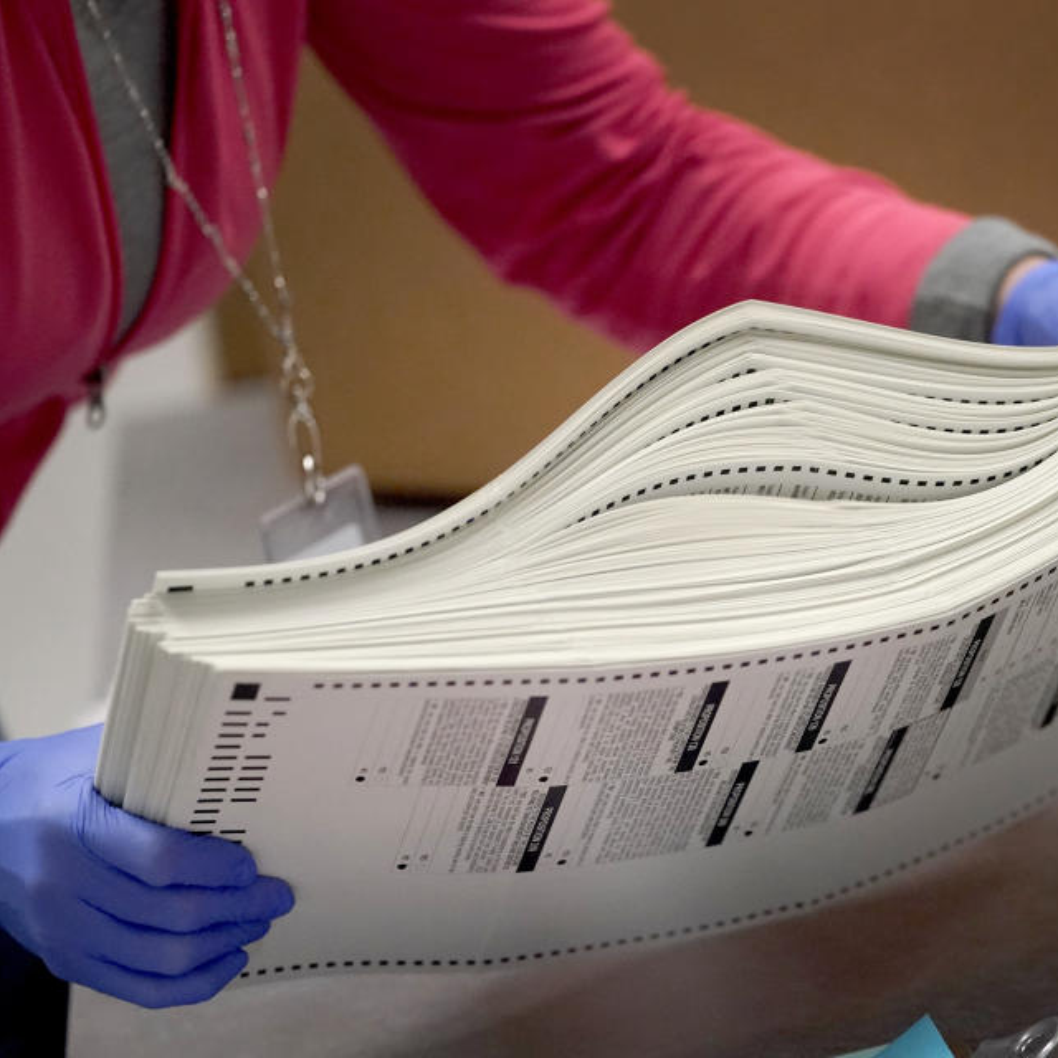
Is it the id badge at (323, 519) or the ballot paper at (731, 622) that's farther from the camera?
id badge
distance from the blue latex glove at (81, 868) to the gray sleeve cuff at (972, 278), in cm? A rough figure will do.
48
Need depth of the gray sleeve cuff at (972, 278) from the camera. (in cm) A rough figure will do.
108
